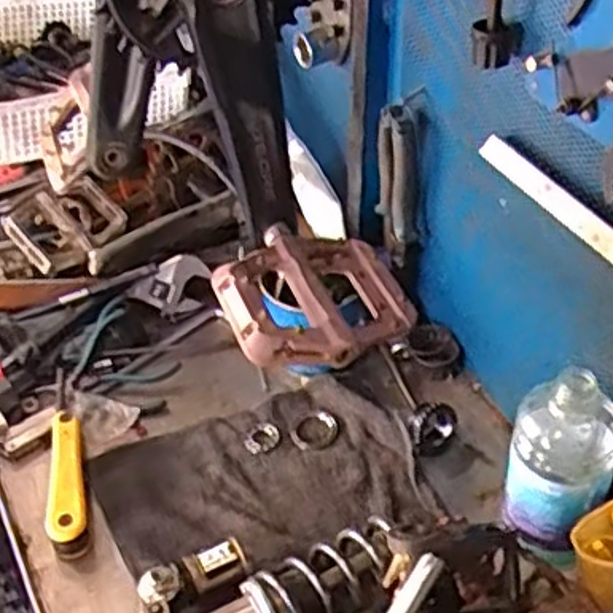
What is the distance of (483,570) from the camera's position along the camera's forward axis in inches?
25.92

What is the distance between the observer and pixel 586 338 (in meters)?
0.658

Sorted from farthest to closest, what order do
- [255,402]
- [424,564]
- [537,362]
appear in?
1. [255,402]
2. [537,362]
3. [424,564]

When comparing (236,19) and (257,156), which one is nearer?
(236,19)

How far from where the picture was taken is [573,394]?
2.000ft

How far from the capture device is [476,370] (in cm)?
82.0

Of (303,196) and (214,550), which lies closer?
(214,550)

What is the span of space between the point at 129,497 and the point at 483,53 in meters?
0.448

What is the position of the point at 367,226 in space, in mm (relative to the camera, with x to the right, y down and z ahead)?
(59, -78, 867)

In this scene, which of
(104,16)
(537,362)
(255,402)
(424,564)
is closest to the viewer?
(104,16)

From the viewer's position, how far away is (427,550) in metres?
0.591

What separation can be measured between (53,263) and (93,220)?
67 millimetres

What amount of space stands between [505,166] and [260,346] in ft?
0.848

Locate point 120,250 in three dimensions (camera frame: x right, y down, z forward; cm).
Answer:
(-18.5, -5.5, 87.5)

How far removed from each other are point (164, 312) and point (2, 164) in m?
0.245

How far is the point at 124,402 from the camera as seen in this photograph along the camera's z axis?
82.1cm

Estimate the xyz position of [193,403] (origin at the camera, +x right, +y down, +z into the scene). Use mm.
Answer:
(-106, 90, 827)

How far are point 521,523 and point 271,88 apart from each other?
1.267ft

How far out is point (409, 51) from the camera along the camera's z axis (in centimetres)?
75.6

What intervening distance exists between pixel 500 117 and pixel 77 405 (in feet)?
1.460

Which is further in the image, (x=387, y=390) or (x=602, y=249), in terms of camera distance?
(x=387, y=390)

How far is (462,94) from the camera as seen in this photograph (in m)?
0.693

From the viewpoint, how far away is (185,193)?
95.0 centimetres
